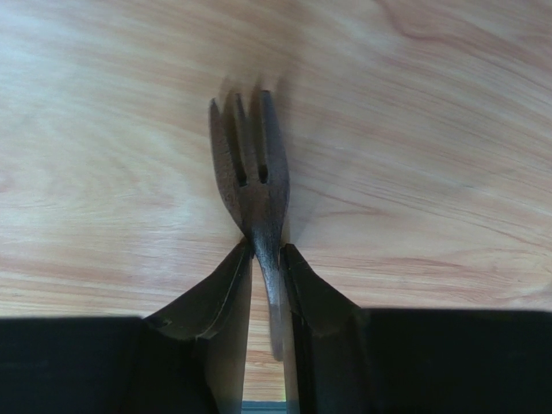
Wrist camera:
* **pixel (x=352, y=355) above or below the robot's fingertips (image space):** below
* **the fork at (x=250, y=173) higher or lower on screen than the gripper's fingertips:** higher
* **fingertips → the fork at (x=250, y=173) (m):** 0.040
